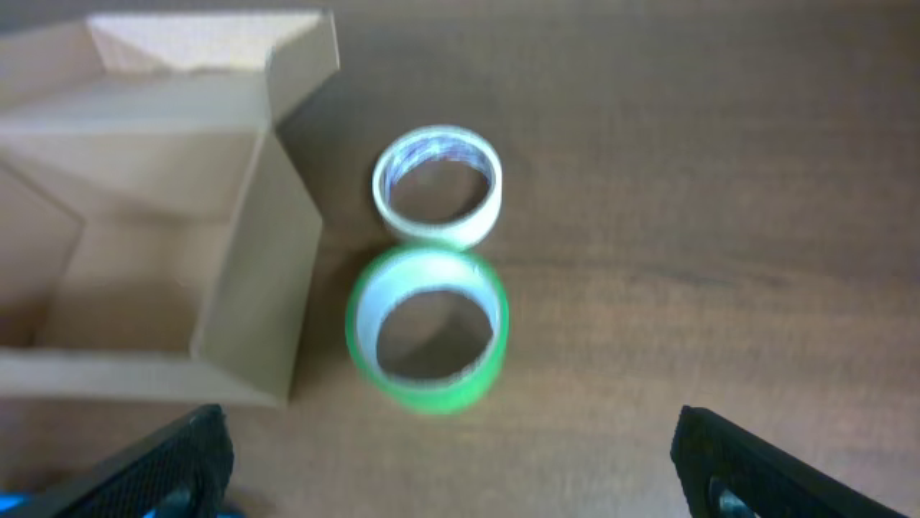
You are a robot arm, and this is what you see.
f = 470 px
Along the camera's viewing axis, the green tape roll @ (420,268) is 11.3 inches out.
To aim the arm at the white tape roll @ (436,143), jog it 0.7 inches left and 0.1 inches up.
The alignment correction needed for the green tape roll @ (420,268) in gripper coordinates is 0.9 inches left and 2.1 inches down.
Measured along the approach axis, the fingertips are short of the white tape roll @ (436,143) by 11.2 inches.
